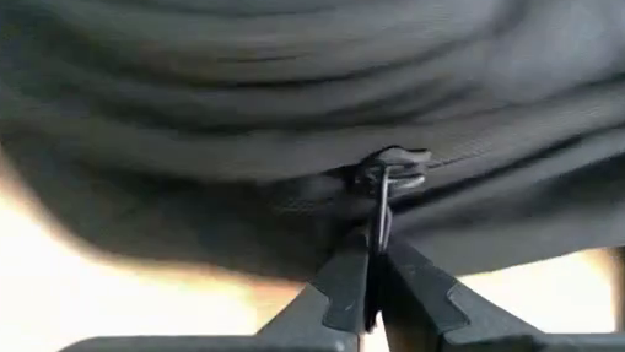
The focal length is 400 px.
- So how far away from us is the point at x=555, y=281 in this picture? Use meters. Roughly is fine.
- 0.19 meters
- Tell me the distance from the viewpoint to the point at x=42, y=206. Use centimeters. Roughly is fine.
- 15 centimeters
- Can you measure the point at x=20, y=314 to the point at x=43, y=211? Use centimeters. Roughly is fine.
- 3 centimeters
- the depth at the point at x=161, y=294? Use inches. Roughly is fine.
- 6 inches
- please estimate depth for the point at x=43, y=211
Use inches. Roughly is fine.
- 6 inches
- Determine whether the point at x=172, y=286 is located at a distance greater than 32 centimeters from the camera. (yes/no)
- no
